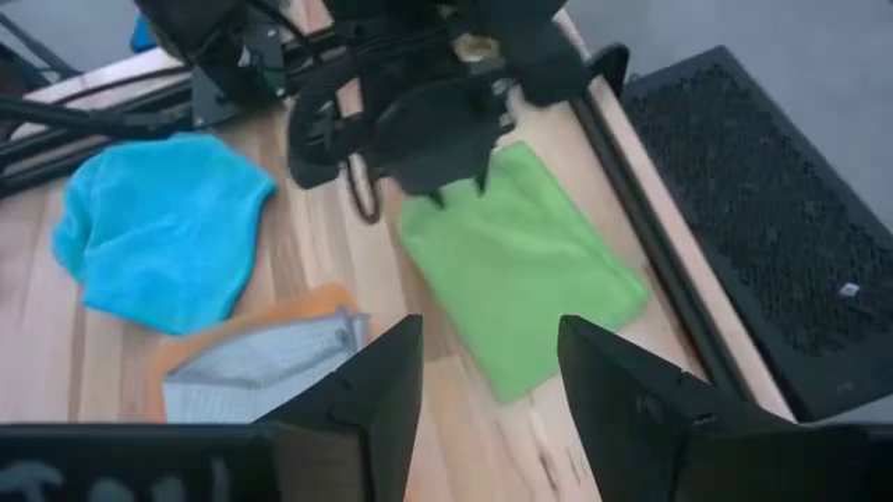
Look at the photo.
how far ahead along the gripper direction is the green towel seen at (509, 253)
1) 5.9 inches 2) 11.7 inches 3) 8.3 inches
2
For the next grasp on the green towel, shift left or shift right?
1) right 2) left
1
